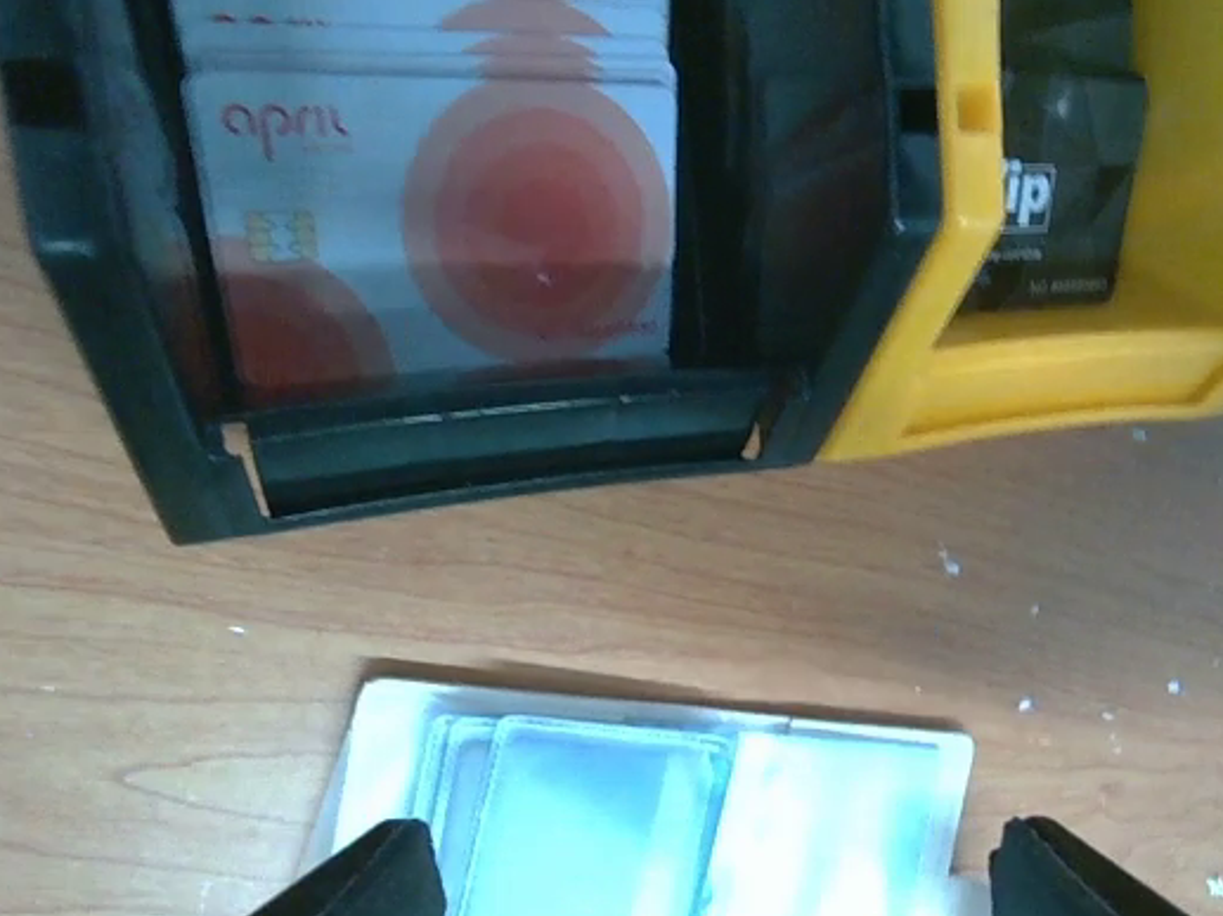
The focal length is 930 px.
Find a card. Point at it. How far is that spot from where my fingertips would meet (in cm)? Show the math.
Where the fingertips would meet: at (712, 877), depth ≈ 9.5 cm
Card: at (410, 226), depth ≈ 17.2 cm
Forward = object depth - fingertip depth = 17.2 - 9.5 = 7.7 cm
Right of the fingertips ≈ -5.5 cm
Down from the fingertips ≈ -9.3 cm
Distance = √(forward² + right² + down²) = √(7.7² + (-5.5)² + (-9.3)²) = 13.3 cm
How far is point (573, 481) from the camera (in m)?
0.17
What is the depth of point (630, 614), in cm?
21.5
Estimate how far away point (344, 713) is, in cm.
19.4
